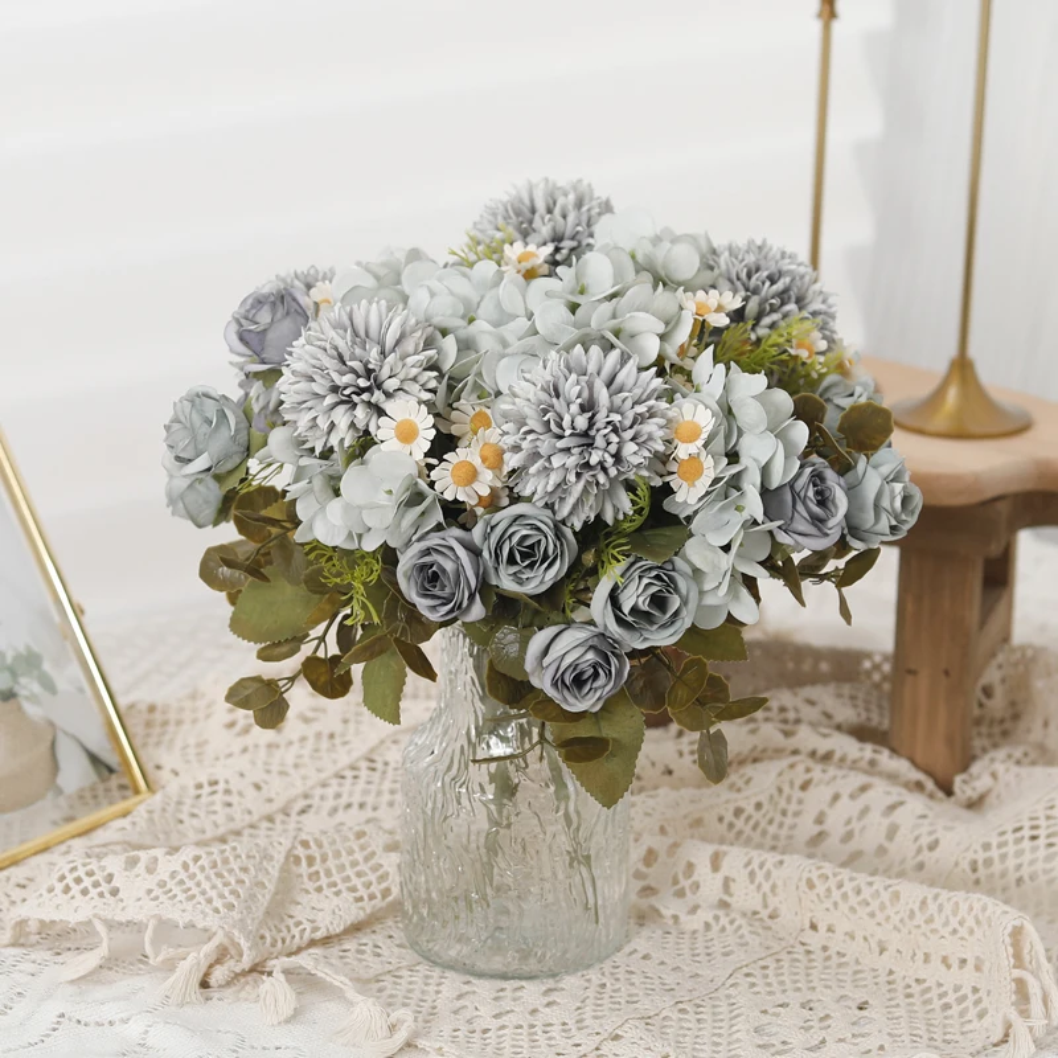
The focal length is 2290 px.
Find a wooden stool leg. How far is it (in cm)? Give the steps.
Pixel: (936, 660)
Endpoints: (936, 782), (942, 552)
Apparent size = √((942 − 936)² + (782 − 552)²) = 230 px
Physical size ≈ 12.5 cm
Distance = focal length × physical size ÷ apparent size = 2290 × 12.5 ÷ 230 = 124.5 cm
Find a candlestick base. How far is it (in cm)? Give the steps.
Pixel: (960, 409)
Endpoints: (893, 405), (1032, 417)
Apparent size = √((1032 − 893)² + (417 − 405)²) = 140 px
Physical size ≈ 7.7 cm
Distance = focal length × physical size ÷ apparent size = 2290 × 7.7 ÷ 140 = 126.0 cm
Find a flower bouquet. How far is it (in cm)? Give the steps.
Pixel: (536, 476)
Endpoints: (176, 513), (890, 445)
Apparent size = √((890 − 176)² + (513 − 445)²) = 717 px
Physical size ≈ 29.6 cm
Distance = focal length × physical size ÷ apparent size = 2290 × 29.6 ÷ 717 = 94.5 cm
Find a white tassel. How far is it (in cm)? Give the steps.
Pixel: (192, 974)
Endpoints: (171, 1003), (221, 930)
Apparent size = √((221 − 171)² + (1003 − 930)²) = 88 px
Physical size ≈ 3.9 cm
Distance = focal length × physical size ÷ apparent size = 2290 × 3.9 ÷ 88 = 101.5 cm
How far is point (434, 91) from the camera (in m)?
1.653
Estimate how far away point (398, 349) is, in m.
0.924
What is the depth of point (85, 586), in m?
1.649
